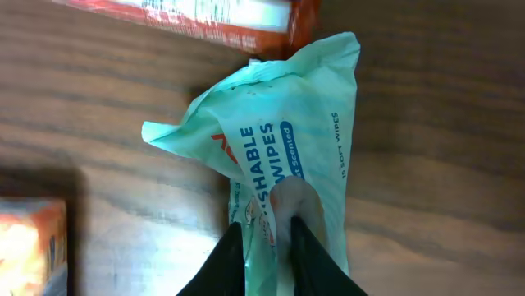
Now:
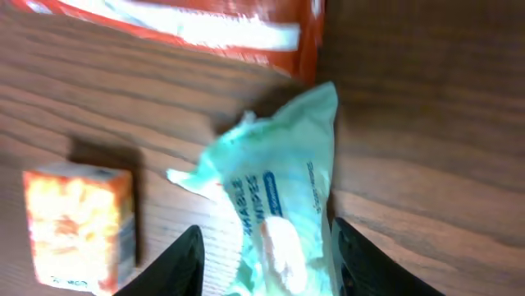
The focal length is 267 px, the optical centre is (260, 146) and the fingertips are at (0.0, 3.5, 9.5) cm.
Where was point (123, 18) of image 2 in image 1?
out of view
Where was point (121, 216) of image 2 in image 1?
[48, 267]
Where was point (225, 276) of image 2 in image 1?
out of view
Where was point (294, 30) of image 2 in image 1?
[285, 7]
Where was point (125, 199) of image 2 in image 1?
[54, 241]
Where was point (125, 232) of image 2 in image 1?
[53, 293]
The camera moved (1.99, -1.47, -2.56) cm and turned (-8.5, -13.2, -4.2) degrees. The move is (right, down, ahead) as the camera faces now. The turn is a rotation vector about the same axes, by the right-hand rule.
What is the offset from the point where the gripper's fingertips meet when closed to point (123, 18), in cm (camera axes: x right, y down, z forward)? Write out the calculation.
In image 1: out of view, so can't triangulate
Depth ≈ 11.8 cm
Right of the camera = (x - centre x) × depth / focal length = (123 - 260) × 11.8 / 267 = -6.1 cm
Down from the camera = (y - centre y) × depth / focal length = (18 - 146) × 11.8 / 267 = -5.7 cm
From the fingertips = (right, down, depth) - fingertips = (-6.1, -5.7, 11.8) - (0.0, 3.5, 9.5) = (-6.1, -9.2, 2.3) cm
Between the fingers? no
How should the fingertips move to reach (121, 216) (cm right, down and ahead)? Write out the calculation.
In image 1: (48, 267)
Lens distortion: small
Corrected for the turn = (48, 267) rotated by (8.5, 13.2, 4.2) degrees = (136, 199)
Disparity in y = 199 - 216 = -17 px
Pixels from centre = 199 - 146 = 53 px
Depth = (focal length × move down - pixels from centre × move ahead) / disparity = (267 × (-1.47) - 53 × (-2.56)) / (-17) = (-392.49 - (-135.68)) / (-17) = -256.81 / (-17) = 15.1 cm
Right of the camera = (x - centre x) × depth / focal length = (121 - 260) × 15.1 / 267 = -7.9 cm
Down from the camera = (y - centre y) × depth / focal length = (216 - 146) × 15.1 / 267 = 4.0 cm
From the fingertips = (right, down, depth) - fingertips = (-7.9, 4.0, 15.1) - (0.0, 3.5, 9.5) = (-7.9, 0.5, 5.6) cm
Between the fingers? no
